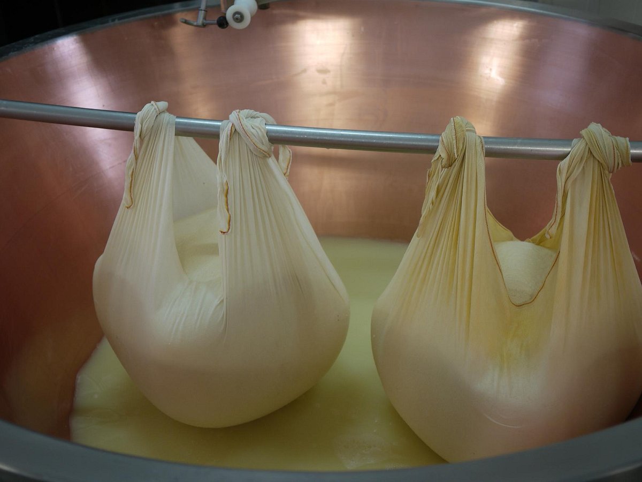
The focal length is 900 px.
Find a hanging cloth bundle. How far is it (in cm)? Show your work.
Pixel: (227, 290)
Endpoints: (163, 102), (245, 421)
Size in the image = sqrt((245 - 163)^2 + (421 - 102)^2) = 329 px
Actual size ≈ 60.0 cm
Distance from the camera = focal length * actual size / size in the image = 900 * 60.0 / 329 = 164.1 cm
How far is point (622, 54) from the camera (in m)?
2.024
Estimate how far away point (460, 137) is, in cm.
145.5
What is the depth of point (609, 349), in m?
1.512
